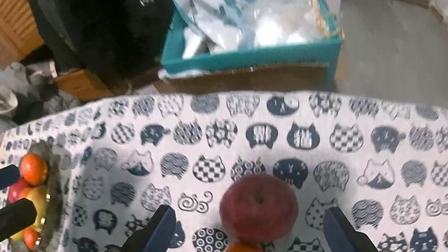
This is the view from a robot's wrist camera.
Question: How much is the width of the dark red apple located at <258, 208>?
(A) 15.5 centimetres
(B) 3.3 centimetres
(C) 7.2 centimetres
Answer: (C)

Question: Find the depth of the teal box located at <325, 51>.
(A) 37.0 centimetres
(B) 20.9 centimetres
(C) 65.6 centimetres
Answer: (A)

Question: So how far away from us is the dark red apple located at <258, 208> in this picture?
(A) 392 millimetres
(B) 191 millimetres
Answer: (B)

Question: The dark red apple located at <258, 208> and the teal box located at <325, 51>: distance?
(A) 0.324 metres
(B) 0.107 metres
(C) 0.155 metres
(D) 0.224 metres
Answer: (A)

